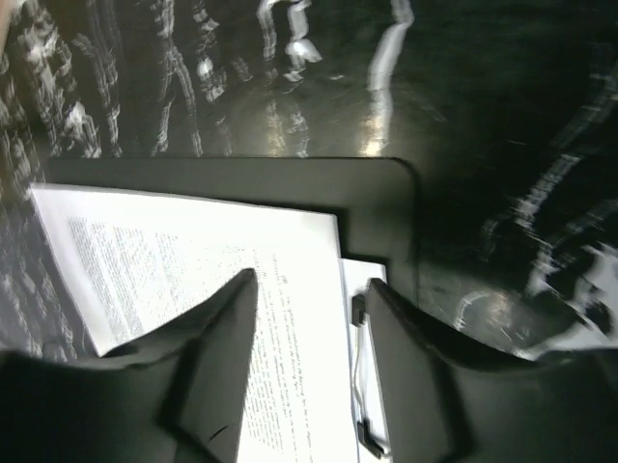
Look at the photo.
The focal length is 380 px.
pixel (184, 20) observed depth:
178 millimeters
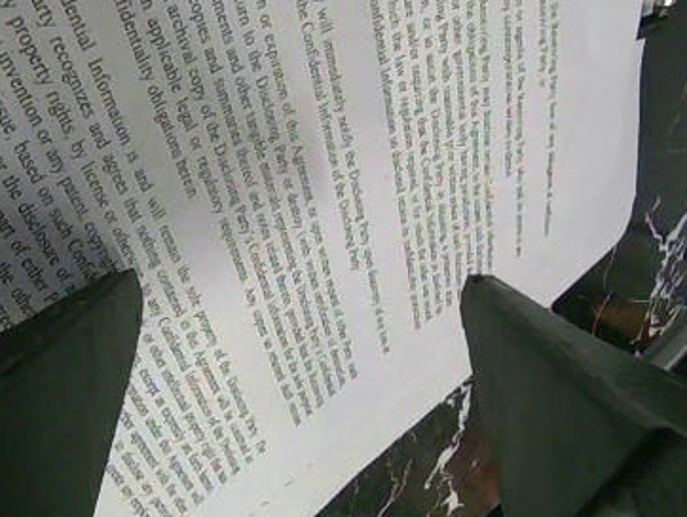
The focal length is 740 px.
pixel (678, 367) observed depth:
474 millimeters
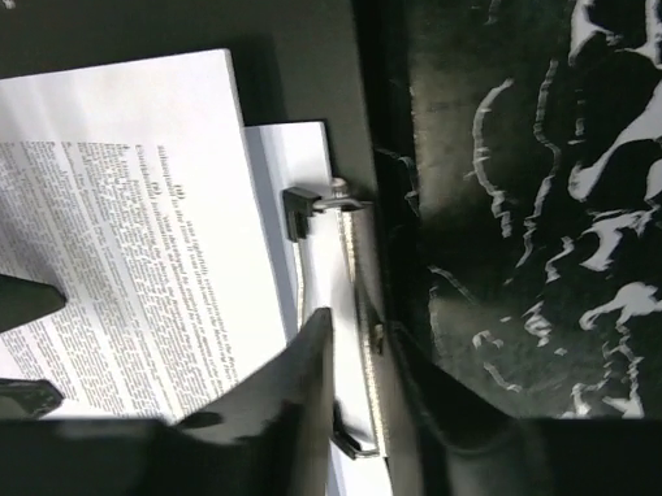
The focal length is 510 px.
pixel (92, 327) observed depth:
269 millimeters
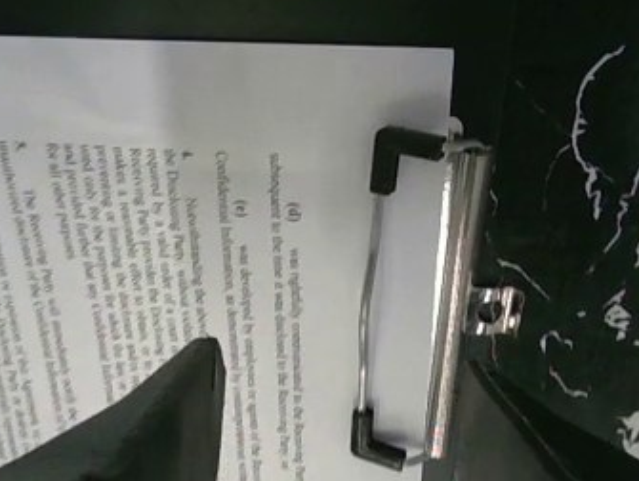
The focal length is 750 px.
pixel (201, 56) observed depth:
174 millimeters
